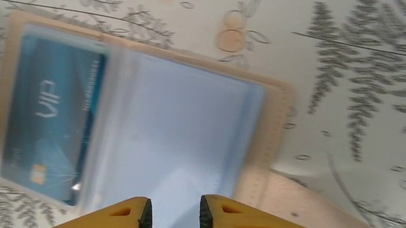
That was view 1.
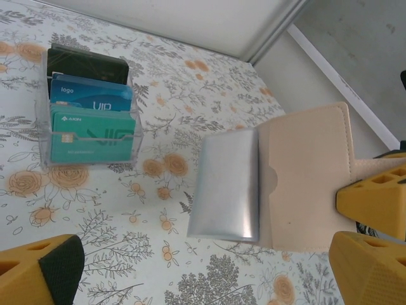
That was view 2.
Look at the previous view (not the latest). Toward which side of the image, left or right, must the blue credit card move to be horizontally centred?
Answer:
right
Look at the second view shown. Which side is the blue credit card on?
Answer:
left
